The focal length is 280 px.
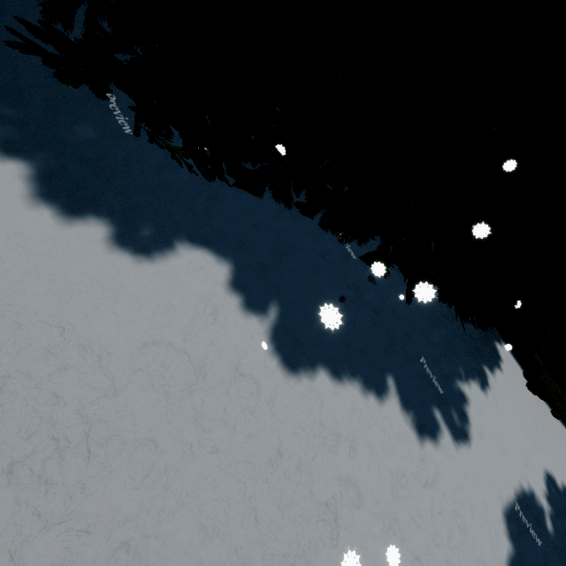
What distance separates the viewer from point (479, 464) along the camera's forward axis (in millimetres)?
4273

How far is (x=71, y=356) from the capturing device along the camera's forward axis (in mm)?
2146

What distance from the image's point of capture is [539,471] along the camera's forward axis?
16.8 ft

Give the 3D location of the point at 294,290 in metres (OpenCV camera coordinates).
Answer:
(0.15, 0.10, 3.72)

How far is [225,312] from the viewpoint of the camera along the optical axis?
3.02m

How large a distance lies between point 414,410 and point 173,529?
10.7 ft

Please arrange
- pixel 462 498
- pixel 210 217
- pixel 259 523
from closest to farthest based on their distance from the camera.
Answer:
pixel 259 523, pixel 210 217, pixel 462 498

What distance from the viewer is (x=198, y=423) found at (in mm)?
2434

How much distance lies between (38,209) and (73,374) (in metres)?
1.48

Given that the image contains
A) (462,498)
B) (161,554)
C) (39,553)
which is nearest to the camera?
(39,553)

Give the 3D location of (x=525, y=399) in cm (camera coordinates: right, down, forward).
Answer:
(521, 250, 607)

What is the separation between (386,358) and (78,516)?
12.1 ft

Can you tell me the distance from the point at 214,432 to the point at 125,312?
1.31 m

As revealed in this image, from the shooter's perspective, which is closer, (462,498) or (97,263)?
(97,263)

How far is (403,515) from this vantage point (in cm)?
315

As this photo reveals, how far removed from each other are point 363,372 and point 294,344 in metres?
1.10

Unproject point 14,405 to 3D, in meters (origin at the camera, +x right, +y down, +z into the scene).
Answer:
(-1.78, 0.81, 1.88)

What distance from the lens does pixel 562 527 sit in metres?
4.76

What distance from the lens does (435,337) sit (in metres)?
5.12

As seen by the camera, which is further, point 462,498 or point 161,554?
point 462,498

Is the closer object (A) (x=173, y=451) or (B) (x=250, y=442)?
(A) (x=173, y=451)

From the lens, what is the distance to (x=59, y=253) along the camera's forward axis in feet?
7.90

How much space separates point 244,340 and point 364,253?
2.98m
